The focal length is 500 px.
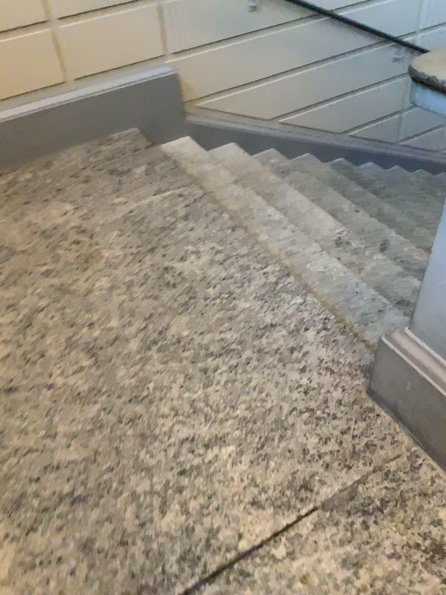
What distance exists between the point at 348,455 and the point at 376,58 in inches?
128

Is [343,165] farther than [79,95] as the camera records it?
Yes

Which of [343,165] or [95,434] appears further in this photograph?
[343,165]

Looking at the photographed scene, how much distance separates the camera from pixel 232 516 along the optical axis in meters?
1.30

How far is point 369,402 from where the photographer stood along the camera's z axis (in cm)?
151

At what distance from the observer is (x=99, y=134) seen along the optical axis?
9.48 ft

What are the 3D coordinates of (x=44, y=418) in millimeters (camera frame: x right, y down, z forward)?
(-563, 402, 1567)

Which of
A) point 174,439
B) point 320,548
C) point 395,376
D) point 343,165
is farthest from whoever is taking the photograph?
point 343,165

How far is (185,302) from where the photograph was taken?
190 cm

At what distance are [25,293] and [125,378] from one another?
655 mm

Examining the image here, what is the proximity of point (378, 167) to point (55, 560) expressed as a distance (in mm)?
3880

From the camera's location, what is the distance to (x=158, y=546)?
49.8 inches

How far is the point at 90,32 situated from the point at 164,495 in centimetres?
236

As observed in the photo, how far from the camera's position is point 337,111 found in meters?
3.77

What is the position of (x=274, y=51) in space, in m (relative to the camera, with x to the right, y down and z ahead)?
(0.34, -1.55, 3.21)

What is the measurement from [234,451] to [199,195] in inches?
54.3

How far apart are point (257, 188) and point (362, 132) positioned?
5.40ft

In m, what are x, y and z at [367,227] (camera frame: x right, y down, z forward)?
(0.85, -0.37, 2.89)

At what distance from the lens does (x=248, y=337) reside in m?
1.75

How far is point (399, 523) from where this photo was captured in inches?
49.5

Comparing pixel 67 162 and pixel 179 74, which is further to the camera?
pixel 179 74

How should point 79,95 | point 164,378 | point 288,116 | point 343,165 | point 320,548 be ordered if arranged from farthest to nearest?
1. point 343,165
2. point 288,116
3. point 79,95
4. point 164,378
5. point 320,548

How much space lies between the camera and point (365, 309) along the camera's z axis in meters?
2.01
